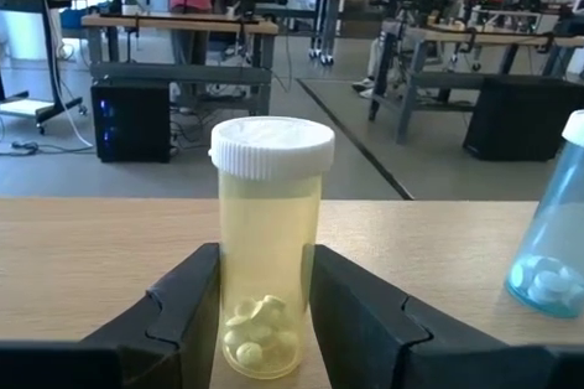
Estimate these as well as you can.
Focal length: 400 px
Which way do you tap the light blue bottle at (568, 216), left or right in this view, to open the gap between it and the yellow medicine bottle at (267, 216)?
Right.
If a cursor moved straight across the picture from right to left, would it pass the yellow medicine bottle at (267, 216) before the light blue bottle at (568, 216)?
No.
